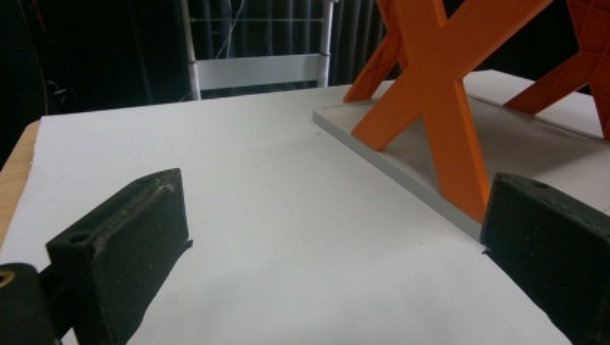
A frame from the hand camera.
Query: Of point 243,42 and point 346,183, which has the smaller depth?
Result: The nearer one is point 346,183.
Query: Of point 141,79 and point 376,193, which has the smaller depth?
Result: The nearer one is point 376,193.
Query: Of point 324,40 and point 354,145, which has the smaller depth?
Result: The nearer one is point 354,145.
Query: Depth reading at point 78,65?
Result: The camera is 1.36 m from point 78,65.
